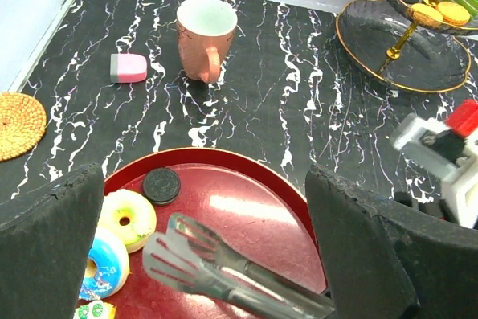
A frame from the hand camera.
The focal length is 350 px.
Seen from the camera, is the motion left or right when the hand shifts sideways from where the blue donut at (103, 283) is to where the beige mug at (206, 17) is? right
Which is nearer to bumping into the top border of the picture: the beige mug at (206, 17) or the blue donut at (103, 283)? the beige mug
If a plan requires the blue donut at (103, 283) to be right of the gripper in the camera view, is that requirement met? no
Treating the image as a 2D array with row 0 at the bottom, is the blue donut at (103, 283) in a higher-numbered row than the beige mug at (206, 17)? no
